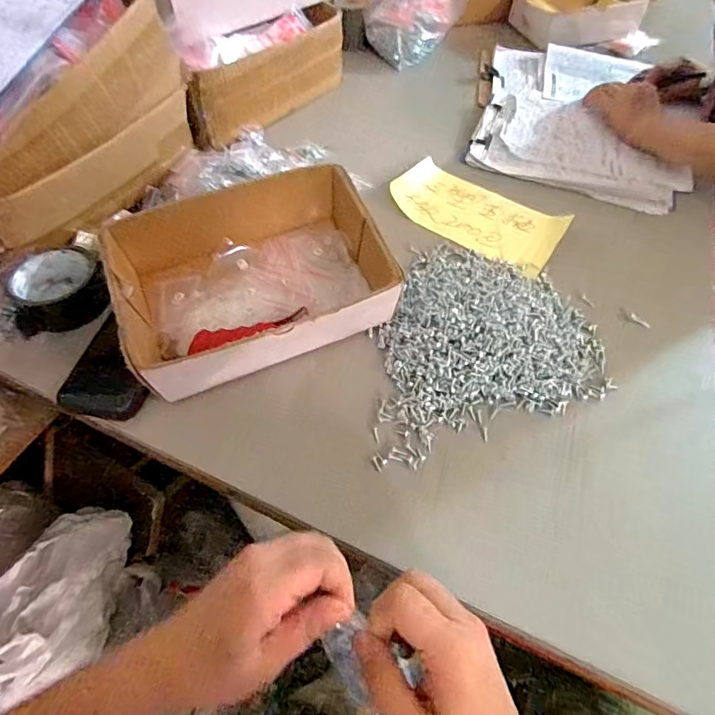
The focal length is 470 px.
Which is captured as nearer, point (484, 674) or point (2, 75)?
point (484, 674)

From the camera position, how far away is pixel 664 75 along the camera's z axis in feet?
2.565

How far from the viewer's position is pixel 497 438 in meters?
0.453

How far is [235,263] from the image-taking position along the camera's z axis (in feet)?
1.740

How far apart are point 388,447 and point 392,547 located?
0.275 feet

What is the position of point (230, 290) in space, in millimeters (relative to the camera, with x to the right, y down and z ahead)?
(-139, -75, 515)

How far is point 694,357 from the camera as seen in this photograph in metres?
0.500

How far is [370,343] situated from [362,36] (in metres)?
0.760

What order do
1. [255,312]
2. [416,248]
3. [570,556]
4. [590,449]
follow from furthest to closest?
[416,248]
[255,312]
[590,449]
[570,556]

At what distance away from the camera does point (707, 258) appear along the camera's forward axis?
58.4 centimetres

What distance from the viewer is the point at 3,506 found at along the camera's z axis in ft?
2.553

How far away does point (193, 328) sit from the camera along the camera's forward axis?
49.3cm

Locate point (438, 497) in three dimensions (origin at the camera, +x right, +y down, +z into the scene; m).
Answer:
(0.072, 0.122, 0.424)

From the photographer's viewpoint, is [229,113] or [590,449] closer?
[590,449]

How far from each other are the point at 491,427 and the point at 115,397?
37.4 cm

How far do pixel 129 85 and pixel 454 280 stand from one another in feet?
1.469

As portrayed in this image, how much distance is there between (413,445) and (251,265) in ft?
0.880

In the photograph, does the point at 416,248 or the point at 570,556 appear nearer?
the point at 570,556

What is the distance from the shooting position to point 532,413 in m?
0.465

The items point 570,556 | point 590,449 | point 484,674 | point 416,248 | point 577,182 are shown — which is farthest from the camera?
point 577,182

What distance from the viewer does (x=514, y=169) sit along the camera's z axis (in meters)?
0.693

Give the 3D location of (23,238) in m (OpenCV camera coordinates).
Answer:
(-0.366, -0.132, 0.513)

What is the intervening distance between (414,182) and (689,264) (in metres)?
0.376
